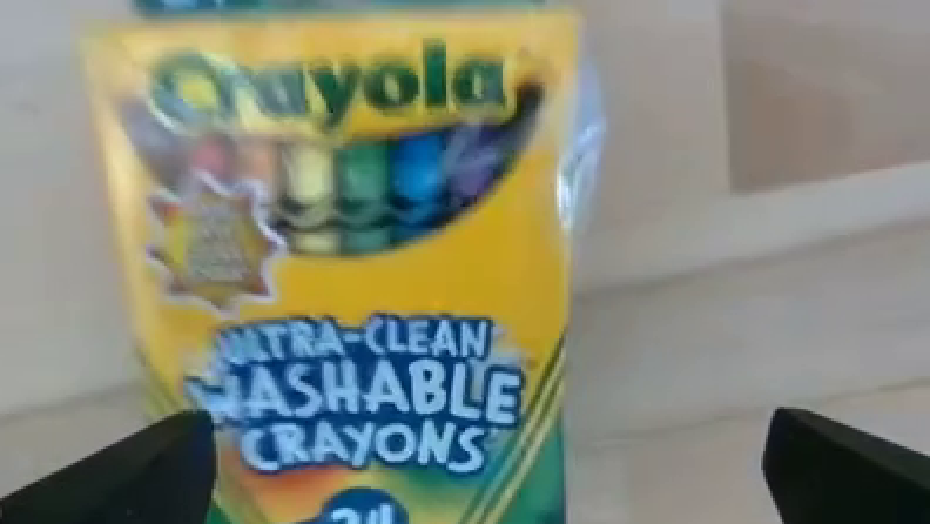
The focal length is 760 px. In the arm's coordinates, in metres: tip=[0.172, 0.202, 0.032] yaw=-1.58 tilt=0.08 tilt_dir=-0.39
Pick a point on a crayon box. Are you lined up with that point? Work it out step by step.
Crayon box: at (351, 290)
Where the gripper would land: (476, 414)
Gap right in the image ≈ -0.019 m
Gap up in the image ≈ 0.020 m
Image right, in the arm's axes = (cos(yaw), sin(yaw)) = (cos(-1.58), sin(-1.58)) = (-0.009, -1.000)
Image up, in the arm's axes = (-sin(yaw), cos(yaw)) = (1.000, -0.009)
Move = gap right * image right + gap up * image up = -0.019 * (-0.009, -1.000) + 0.020 * (1.000, -0.009) = (0.020, 0.019) m
Target = tip + move = (0.172, 0.202) + (0.020, 0.019) = (0.192, 0.221) m
Distance to move = sqrt(0.020^2 + 0.019^2) = 0.028 m
Lined up (within 0.02 m)? 0.028 >= 0.02, so no
